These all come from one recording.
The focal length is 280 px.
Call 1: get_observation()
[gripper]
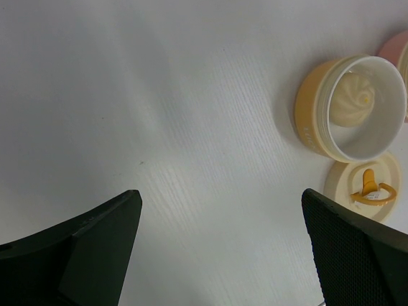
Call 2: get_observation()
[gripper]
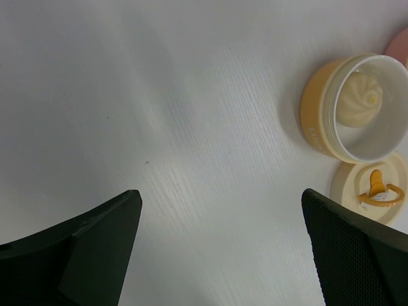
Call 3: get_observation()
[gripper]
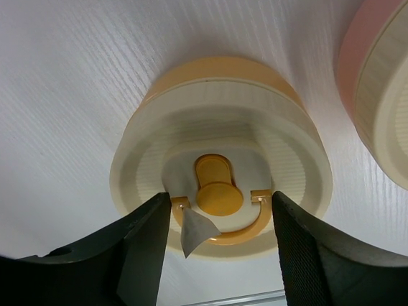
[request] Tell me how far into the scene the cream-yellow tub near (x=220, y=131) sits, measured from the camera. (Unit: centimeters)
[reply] The cream-yellow tub near (x=220, y=131) sits about 12.3 centimeters away.
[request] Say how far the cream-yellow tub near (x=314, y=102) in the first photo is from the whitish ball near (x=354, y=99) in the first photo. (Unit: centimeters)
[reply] Straight line: 4.5 centimeters.
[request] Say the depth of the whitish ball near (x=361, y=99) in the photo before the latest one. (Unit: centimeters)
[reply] Roughly 28.3 centimeters.
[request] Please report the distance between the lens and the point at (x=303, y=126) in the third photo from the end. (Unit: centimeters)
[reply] The camera is 30.2 centimeters from the point at (x=303, y=126) in the third photo from the end.
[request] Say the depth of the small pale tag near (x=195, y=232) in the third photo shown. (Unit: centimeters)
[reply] I'd estimate 13.2 centimeters.
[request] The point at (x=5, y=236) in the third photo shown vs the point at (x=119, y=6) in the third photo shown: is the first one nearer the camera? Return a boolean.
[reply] false
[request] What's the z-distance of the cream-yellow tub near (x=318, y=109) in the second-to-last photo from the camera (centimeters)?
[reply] Somewhere near 28.0 centimeters.
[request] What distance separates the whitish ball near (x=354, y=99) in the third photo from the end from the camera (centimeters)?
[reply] It's about 28.6 centimeters away.
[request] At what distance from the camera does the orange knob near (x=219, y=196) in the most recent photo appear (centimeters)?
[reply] 13.8 centimeters, roughly.
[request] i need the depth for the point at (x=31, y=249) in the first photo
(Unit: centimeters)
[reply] Its depth is about 7.4 centimeters.
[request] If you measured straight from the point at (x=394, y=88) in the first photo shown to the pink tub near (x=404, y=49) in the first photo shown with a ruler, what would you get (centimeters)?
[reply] ~5.0 centimeters
